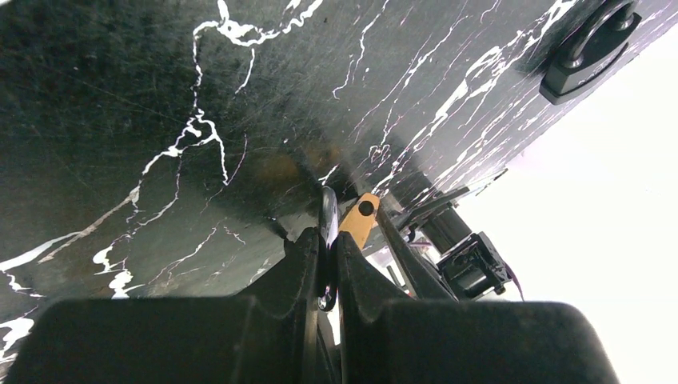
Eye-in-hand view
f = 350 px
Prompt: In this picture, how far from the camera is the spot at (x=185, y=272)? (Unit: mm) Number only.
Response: 170

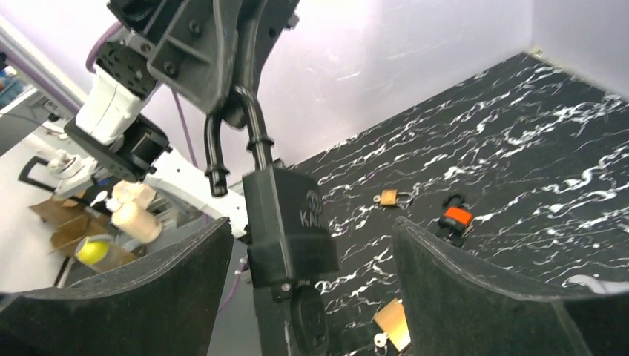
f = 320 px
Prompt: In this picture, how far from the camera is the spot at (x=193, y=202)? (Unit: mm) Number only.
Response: 548

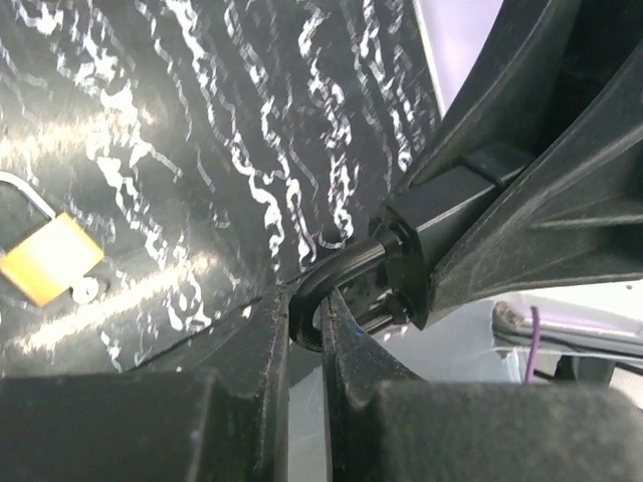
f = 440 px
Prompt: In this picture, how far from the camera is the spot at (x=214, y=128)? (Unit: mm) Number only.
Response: 464

